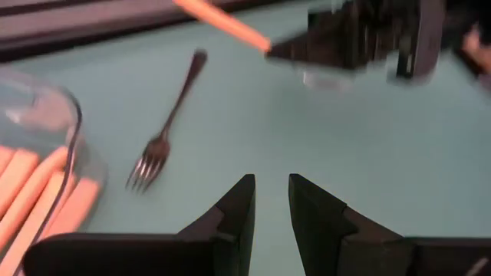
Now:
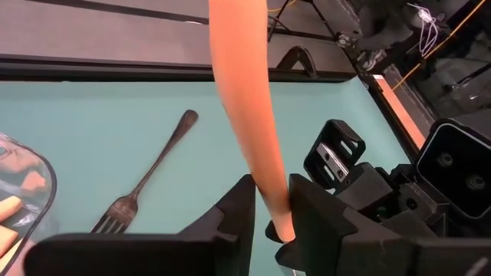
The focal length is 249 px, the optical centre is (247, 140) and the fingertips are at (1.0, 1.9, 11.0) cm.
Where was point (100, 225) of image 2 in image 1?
[140, 166]
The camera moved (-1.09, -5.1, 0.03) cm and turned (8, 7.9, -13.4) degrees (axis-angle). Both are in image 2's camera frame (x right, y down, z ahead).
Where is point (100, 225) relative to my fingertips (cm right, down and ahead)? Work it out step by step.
Same point in image 1: (140, 166)
Lens distortion: small
With the camera's turn undone = (140, 166) rotated by (-8, -7.9, 13.4) degrees = (86, 172)
Disparity in y = 172 - 225 = -53 px
Pixels from centre = 172 - 140 = 32 px
Depth = (focal length * move down - pixels from centre * move ahead) / disparity = (249 * (-5.1) - 32 * 0.03) / (-53) = (-1269.9 - 0.96) / (-53) = -1270.86 / (-53) = 24.0 cm
Right of the camera ≈ -14.4 cm
Down from the camera ≈ 8.2 cm
Offset = (right, down, depth) - fingertips = (-14.4, 8.2, 24.0) - (1.0, 1.9, 11.0) = (-15.4, 6.3, 13.0) cm
Would the fingertips close on that exact spot? no
